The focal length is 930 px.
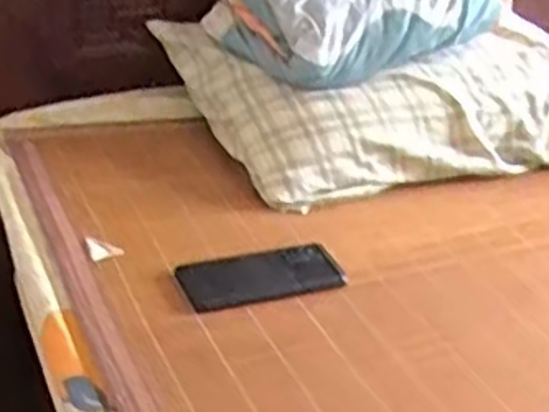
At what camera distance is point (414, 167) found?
1.11 m

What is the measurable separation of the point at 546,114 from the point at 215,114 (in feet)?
1.38

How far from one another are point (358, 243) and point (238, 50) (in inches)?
12.00

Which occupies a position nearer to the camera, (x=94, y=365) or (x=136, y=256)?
(x=94, y=365)

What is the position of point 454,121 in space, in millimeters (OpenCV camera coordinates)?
(219, -104, 1119)

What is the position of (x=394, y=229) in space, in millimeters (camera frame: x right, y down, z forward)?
(134, 27, 1027)

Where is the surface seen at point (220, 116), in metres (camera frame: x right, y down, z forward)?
(-0.065, -0.109, 1.134)

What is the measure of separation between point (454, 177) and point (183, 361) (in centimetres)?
46.8

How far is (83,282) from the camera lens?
895mm

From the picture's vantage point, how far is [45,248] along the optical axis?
3.088ft

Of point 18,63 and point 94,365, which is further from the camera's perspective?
point 18,63

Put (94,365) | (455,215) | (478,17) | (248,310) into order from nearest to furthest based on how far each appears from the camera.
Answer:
(94,365) < (248,310) < (455,215) < (478,17)

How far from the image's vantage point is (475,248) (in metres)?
1.00

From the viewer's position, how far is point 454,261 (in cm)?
98.1

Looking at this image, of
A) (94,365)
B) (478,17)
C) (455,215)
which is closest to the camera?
(94,365)

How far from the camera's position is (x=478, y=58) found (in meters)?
1.17

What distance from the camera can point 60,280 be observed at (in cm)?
89.4

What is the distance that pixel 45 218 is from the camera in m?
0.98

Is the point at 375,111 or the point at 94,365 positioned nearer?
the point at 94,365

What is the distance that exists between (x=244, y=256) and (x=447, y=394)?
27.2cm

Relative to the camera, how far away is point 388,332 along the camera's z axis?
0.87m

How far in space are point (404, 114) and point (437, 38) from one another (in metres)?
0.12

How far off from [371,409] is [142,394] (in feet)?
0.62
